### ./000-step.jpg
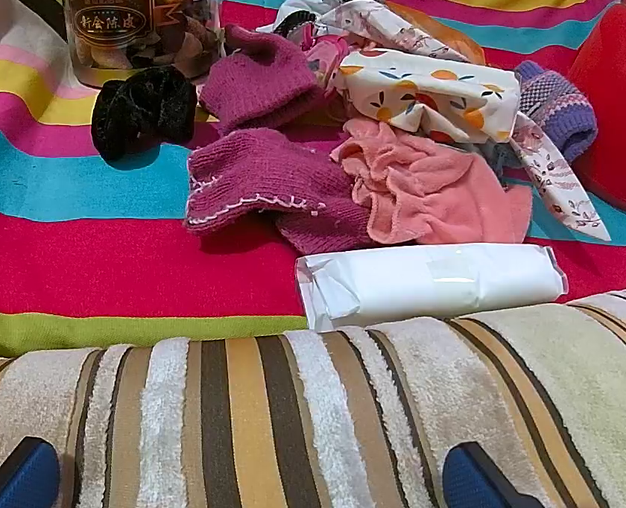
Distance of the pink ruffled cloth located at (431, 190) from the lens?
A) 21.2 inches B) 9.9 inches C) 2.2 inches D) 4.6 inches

B)

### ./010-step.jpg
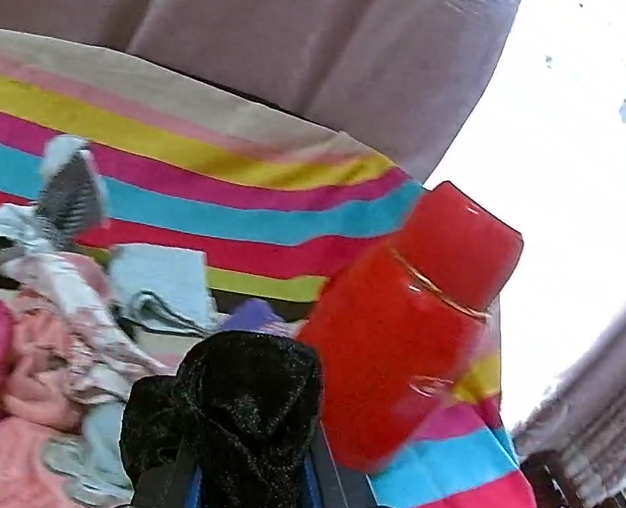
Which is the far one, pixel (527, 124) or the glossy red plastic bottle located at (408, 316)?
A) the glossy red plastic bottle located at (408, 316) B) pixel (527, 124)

B)

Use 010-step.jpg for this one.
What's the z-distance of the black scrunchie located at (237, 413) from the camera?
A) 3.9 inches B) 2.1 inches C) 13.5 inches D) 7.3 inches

A)

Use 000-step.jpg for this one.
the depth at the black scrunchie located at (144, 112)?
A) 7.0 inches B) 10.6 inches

B)

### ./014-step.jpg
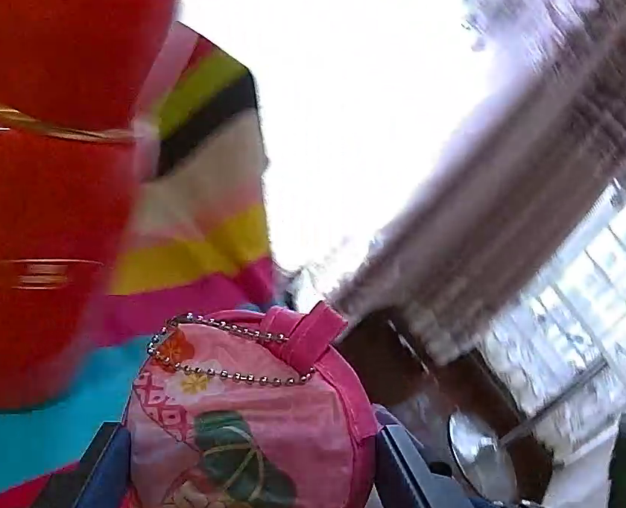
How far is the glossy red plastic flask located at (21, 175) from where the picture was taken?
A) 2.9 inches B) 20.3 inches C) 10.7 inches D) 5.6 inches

D)

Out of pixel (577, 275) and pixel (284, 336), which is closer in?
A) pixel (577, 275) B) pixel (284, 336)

B)

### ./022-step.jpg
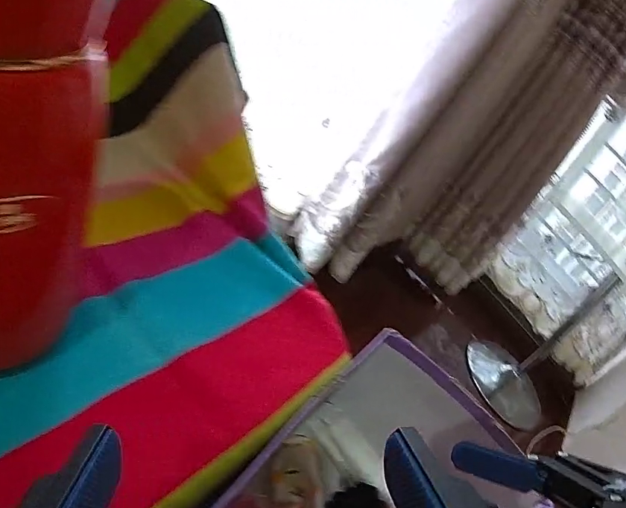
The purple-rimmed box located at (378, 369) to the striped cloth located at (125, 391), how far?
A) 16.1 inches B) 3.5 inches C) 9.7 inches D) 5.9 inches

C)

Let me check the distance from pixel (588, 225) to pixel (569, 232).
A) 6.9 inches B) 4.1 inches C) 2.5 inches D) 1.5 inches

B)

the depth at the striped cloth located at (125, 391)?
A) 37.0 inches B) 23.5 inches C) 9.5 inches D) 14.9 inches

C)

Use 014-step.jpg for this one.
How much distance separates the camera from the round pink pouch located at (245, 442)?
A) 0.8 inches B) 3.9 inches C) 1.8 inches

B)

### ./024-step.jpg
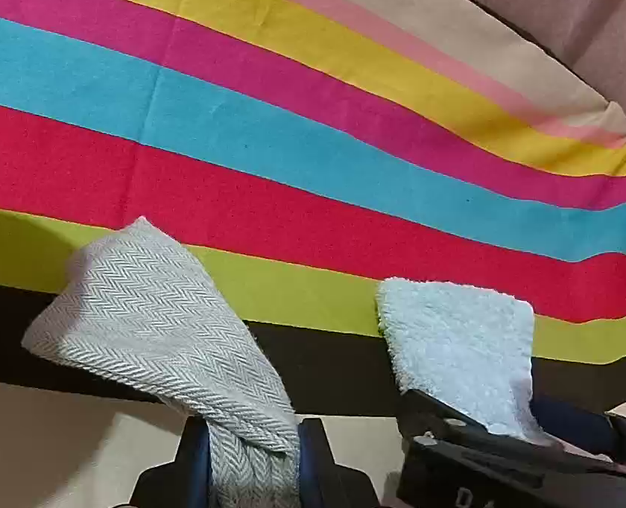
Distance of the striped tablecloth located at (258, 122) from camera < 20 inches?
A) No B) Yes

B)

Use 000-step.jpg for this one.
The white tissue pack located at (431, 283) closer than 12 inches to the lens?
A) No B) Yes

B)

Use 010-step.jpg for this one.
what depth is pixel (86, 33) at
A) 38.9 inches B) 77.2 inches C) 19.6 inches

C)

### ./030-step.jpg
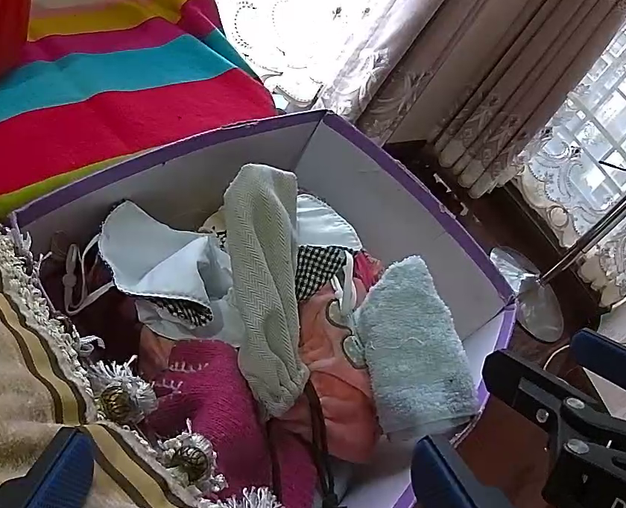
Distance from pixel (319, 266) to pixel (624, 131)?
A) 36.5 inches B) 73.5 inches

B)

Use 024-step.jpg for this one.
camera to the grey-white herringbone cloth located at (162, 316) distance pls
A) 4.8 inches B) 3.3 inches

A)

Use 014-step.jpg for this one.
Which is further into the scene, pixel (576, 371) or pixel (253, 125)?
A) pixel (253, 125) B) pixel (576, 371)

B)

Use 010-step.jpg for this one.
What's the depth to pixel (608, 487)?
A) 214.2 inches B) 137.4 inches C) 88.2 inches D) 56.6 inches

D)

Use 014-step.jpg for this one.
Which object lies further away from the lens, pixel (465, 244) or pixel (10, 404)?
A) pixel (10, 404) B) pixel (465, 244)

B)

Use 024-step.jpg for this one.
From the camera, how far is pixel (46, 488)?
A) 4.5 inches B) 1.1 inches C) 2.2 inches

A)

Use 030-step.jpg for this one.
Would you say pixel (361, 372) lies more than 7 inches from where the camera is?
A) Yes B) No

A)

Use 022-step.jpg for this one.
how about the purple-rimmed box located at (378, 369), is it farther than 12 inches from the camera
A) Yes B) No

A)

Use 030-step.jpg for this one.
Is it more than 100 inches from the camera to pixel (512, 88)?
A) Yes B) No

B)

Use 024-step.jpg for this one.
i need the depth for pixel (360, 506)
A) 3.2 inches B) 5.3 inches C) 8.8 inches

A)

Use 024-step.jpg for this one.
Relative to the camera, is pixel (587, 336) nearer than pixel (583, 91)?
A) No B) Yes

B)

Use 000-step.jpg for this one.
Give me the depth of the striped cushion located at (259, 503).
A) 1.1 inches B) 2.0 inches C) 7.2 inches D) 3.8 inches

D)

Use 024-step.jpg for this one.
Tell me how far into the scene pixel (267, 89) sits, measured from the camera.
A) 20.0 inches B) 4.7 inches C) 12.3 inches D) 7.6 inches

C)

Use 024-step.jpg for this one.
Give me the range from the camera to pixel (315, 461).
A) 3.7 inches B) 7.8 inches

A)

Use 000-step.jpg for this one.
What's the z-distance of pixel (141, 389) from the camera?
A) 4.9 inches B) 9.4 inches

A)

